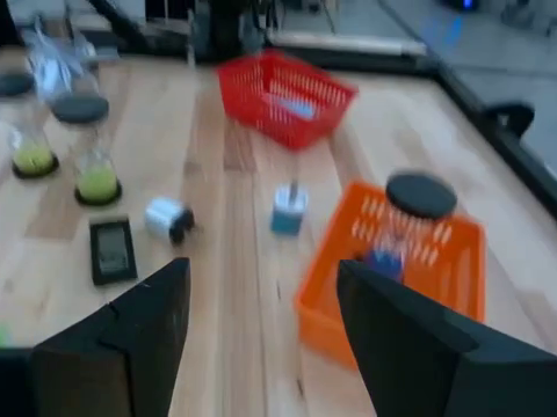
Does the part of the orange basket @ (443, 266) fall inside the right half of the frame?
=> Yes
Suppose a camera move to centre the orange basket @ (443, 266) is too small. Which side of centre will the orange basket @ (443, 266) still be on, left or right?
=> Right
